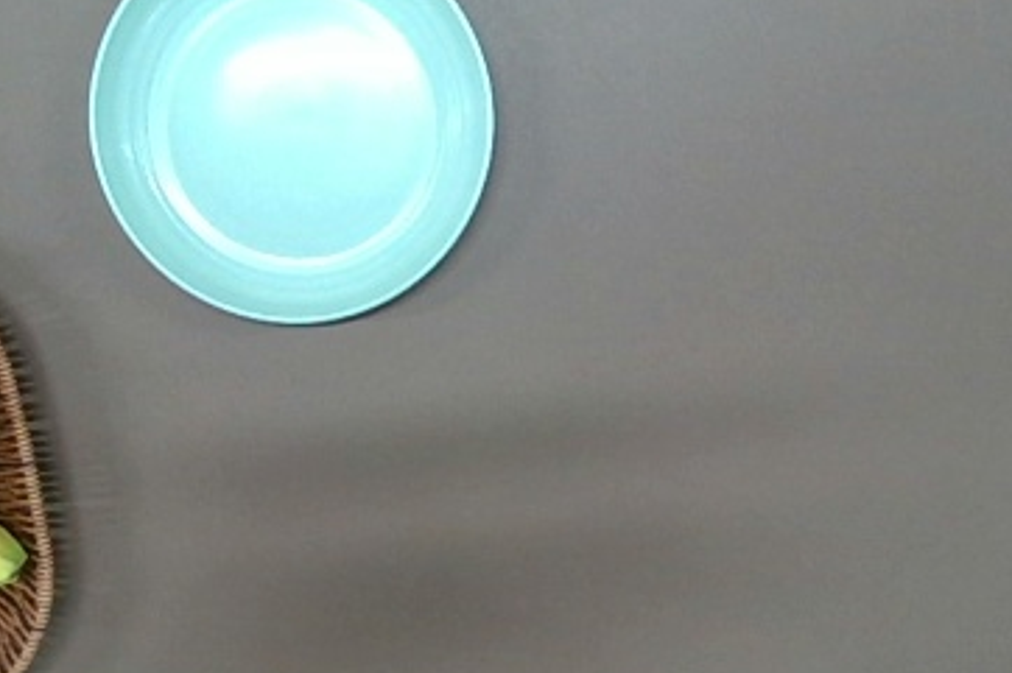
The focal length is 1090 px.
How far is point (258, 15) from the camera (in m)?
0.538
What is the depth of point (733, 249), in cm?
55.9
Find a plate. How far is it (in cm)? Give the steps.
Location: (289, 96)
Edges: (90, 117), (493, 117)
Apparent span = 493 - 90 = 403 px
Real span ~ 19.7 cm
Depth = focal length * real span / apparent span = 1090 * 19.7 / 403 = 53.3 cm
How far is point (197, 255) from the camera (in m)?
0.551
